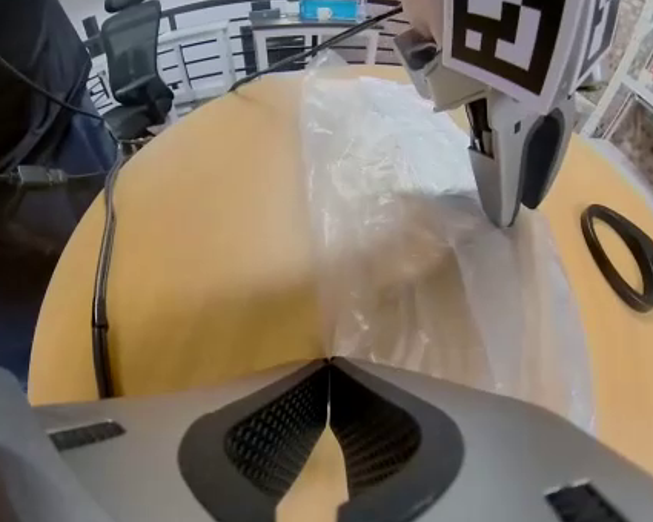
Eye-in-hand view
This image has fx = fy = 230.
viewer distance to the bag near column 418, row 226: 16.4 cm.
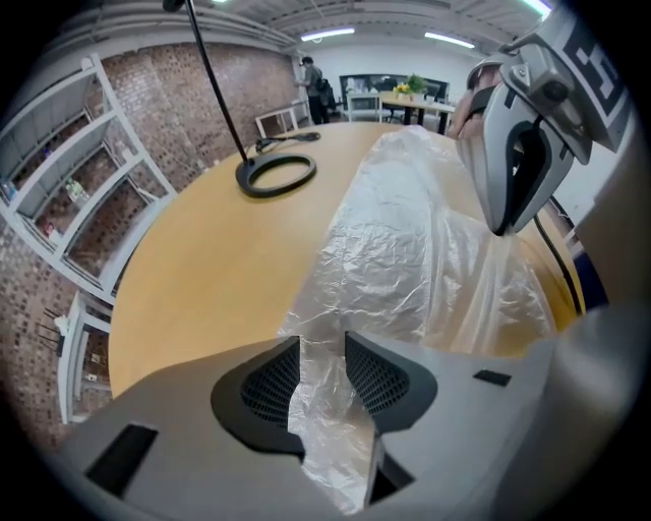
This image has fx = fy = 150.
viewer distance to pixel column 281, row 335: 11.5 cm.
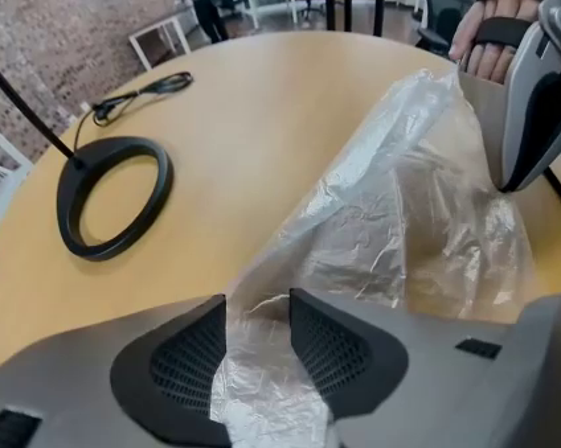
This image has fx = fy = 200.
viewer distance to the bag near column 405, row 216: 13.7 cm.
